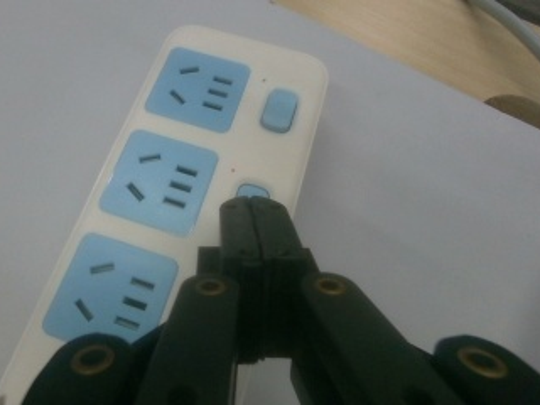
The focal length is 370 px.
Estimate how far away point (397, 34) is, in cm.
22.8
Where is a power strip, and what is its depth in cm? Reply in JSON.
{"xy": [198, 169], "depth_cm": 13.3}
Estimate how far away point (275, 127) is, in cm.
14.0
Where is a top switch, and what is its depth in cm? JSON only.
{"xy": [277, 110], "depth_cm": 14.2}
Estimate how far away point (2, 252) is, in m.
0.150
